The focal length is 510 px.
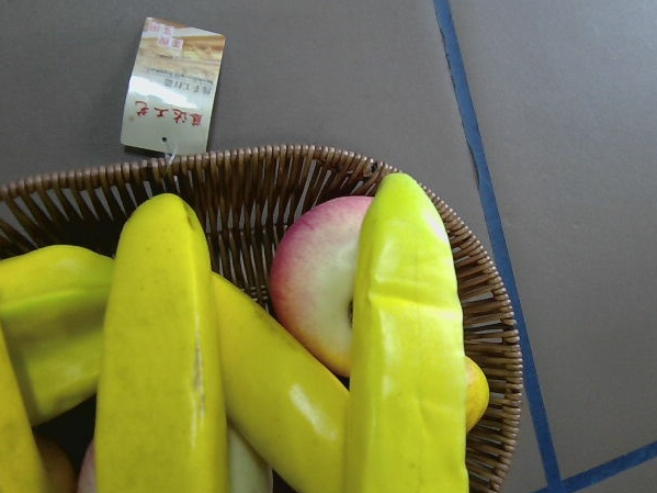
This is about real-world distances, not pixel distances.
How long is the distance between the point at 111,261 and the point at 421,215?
0.432 ft

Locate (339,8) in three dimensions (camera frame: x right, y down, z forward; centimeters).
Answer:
(0.6, -13.9, 29.6)

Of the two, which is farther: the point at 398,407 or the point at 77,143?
the point at 77,143

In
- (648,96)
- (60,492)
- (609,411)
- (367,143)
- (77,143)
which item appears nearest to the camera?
(60,492)

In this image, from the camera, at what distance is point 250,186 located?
9.65 inches

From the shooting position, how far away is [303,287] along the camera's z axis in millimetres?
205

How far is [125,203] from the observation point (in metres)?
0.23

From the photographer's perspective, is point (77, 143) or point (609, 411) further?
point (609, 411)

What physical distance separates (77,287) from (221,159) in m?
0.08

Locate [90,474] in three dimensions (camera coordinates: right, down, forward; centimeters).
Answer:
(-8.6, 8.3, 18.4)

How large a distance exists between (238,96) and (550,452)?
0.28 meters

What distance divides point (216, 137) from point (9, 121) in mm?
101

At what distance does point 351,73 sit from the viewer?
0.29 m

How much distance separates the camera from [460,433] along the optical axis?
0.15m

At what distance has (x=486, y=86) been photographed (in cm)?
31.5

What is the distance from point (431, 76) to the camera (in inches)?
12.06

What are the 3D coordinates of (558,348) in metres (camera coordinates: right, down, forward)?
(0.143, 0.064, 0.315)

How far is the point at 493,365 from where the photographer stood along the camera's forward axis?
0.27 metres

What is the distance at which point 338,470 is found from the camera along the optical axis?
0.17 m

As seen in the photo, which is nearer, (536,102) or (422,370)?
(422,370)

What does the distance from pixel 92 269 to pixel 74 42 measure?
0.13 meters

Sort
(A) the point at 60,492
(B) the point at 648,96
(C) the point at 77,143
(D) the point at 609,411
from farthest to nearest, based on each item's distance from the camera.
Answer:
1. (B) the point at 648,96
2. (D) the point at 609,411
3. (C) the point at 77,143
4. (A) the point at 60,492

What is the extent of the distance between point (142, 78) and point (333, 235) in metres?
0.14
